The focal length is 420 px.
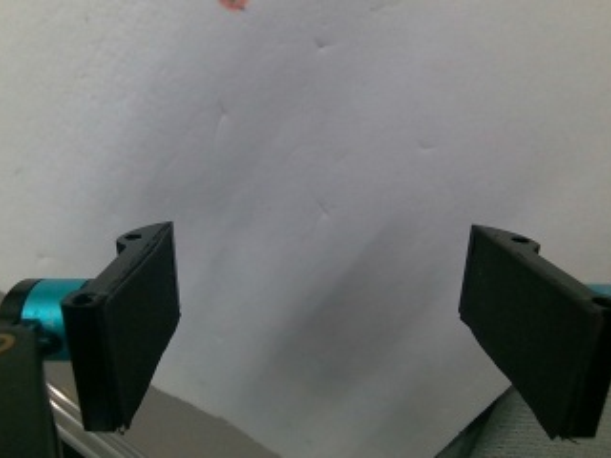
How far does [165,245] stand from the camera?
0.092 meters

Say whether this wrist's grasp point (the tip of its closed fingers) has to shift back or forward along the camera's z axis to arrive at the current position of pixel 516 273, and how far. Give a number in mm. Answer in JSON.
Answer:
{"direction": "back", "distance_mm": 30}

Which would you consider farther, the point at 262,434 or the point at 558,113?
the point at 262,434

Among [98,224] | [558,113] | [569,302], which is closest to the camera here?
[569,302]

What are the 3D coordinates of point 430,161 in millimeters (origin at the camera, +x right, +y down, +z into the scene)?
(37, -20, 127)

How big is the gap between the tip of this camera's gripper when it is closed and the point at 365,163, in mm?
36

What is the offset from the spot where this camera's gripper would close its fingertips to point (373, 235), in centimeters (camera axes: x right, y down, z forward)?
(1.9, -0.5, 2.0)

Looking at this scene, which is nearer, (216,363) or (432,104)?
(432,104)

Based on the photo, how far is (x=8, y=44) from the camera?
0.131 meters

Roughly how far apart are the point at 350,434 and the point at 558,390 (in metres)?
0.094

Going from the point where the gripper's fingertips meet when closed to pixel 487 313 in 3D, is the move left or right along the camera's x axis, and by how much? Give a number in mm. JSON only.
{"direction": "right", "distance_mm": 37}

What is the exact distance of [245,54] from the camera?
0.411 feet

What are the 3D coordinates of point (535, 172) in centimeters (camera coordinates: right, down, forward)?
(6.7, -1.7, 12.6)

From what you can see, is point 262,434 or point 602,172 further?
point 262,434

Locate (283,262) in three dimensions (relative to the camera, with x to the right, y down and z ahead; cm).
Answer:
(-0.8, 1.1, 13.9)

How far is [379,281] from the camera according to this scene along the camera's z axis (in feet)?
0.450

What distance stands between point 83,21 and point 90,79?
0.017 metres

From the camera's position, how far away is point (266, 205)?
13.5 centimetres

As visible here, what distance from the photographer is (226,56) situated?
12.6 cm

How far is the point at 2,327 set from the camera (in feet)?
0.216

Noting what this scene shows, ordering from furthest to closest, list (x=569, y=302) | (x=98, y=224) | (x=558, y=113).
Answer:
(x=98, y=224) > (x=558, y=113) > (x=569, y=302)

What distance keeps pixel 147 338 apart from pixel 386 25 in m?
0.104

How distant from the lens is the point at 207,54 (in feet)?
0.413

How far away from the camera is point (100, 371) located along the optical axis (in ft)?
0.218

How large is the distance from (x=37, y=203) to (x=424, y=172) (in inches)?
5.25

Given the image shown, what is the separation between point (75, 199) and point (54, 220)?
12 mm
